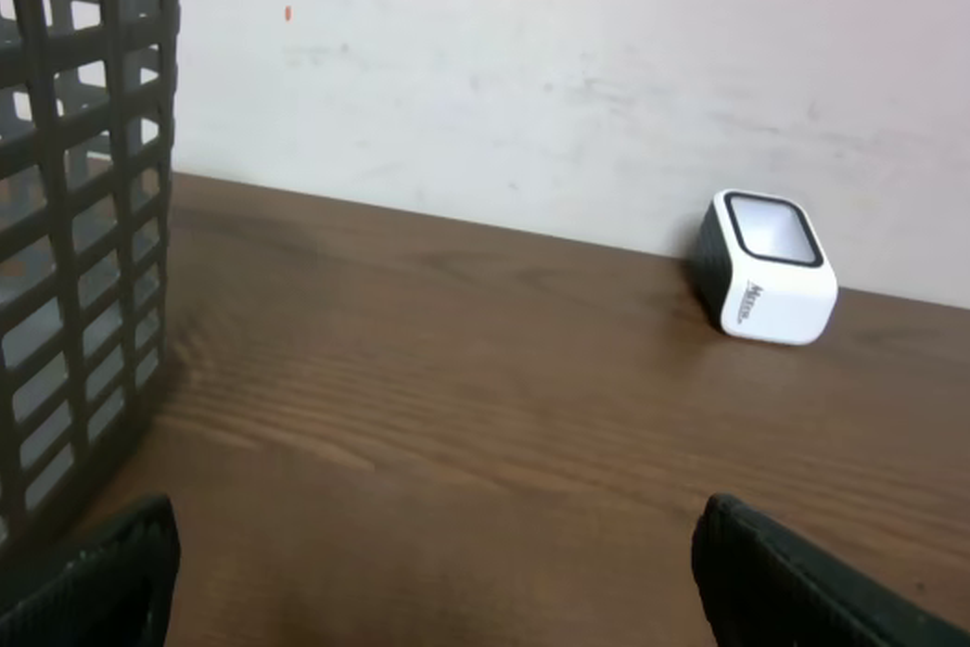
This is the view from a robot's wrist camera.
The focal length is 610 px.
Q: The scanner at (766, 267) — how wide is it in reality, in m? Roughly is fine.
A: It's about 0.12 m across.
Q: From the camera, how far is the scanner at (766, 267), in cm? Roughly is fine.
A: I'd say 47 cm.
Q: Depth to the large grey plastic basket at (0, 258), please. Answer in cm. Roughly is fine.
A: 16 cm from the camera.
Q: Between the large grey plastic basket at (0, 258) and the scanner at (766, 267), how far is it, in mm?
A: I get 482 mm.
